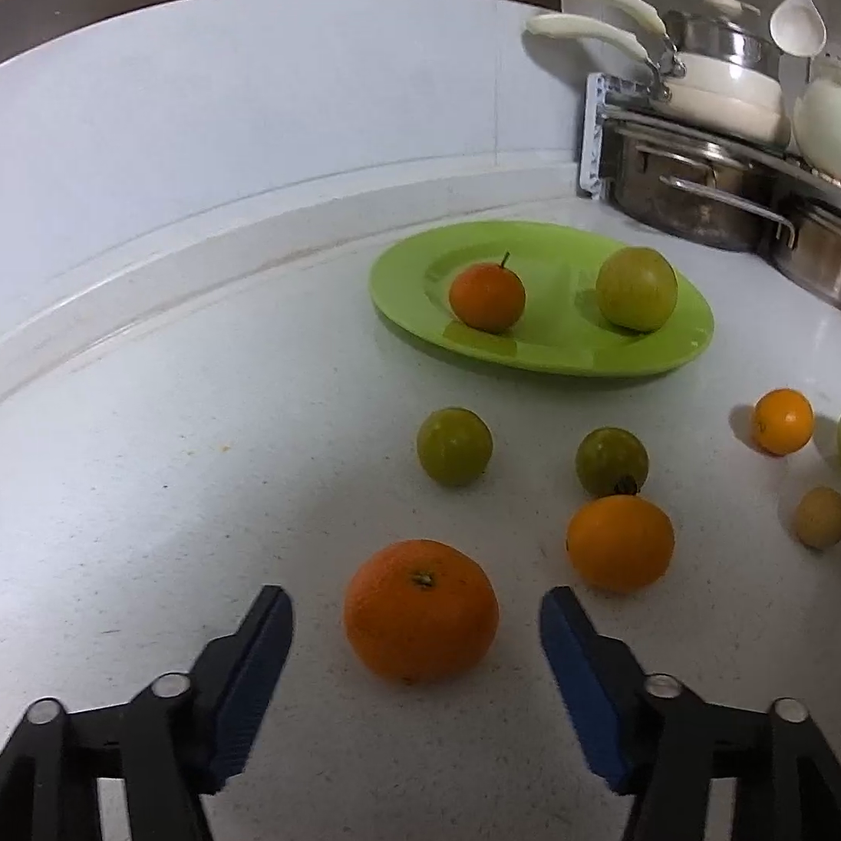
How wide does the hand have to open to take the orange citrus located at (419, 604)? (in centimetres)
Close to 4.0 cm.

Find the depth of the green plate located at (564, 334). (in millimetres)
The camera is 248 mm from the green plate located at (564, 334).

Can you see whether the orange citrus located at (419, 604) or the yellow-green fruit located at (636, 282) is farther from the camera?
That would be the yellow-green fruit.

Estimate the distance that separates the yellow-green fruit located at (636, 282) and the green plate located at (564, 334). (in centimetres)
About 5.2 cm.

